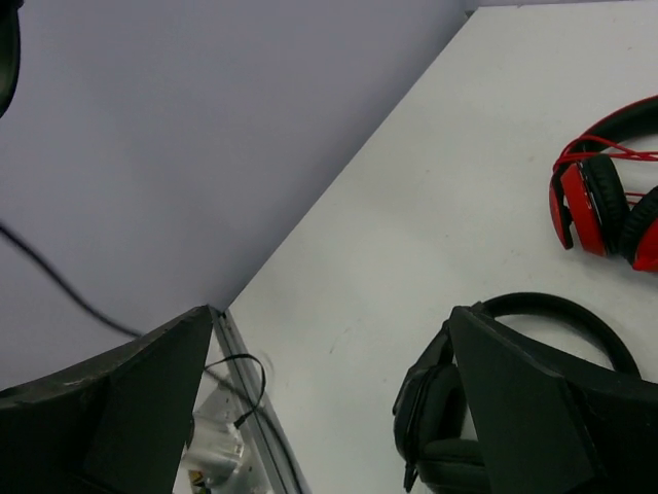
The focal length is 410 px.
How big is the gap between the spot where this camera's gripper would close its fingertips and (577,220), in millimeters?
279

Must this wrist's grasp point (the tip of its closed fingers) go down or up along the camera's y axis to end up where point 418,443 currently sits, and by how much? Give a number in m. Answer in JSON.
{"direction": "down", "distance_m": 0.135}

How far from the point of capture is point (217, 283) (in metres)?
0.77

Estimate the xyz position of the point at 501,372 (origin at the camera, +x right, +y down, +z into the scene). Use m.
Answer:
(0.044, 0.032, 0.105)

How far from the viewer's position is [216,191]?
0.69m

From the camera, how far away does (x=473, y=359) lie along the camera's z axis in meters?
0.12

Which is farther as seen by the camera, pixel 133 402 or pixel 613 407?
pixel 133 402

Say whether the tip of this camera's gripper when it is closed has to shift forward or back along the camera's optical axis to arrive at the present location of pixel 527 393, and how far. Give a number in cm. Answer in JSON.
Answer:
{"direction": "back", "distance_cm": 5.8}

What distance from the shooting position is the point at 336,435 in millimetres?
459

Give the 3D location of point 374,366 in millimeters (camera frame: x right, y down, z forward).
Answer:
(48, 137, 474)

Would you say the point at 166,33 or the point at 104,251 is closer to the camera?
the point at 166,33

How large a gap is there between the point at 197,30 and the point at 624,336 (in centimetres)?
63.1

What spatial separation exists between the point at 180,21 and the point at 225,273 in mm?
417

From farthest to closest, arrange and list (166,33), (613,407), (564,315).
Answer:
(166,33)
(564,315)
(613,407)

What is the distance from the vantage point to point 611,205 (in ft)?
1.02

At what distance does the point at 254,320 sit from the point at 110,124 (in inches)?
14.40

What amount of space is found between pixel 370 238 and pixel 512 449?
1.611 feet

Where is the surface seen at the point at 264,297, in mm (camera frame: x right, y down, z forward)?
(-117, 80, 681)

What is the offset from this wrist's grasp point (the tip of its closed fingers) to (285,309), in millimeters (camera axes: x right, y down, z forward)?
(-74, 69, 484)

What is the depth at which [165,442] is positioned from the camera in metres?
0.11

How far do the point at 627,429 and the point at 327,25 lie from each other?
706 millimetres

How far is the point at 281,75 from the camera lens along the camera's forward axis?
65.0cm

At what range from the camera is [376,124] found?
761mm

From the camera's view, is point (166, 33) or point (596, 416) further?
point (166, 33)

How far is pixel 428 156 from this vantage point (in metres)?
0.59

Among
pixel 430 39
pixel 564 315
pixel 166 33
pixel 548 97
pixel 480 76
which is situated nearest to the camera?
pixel 564 315

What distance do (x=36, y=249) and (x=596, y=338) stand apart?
724 millimetres
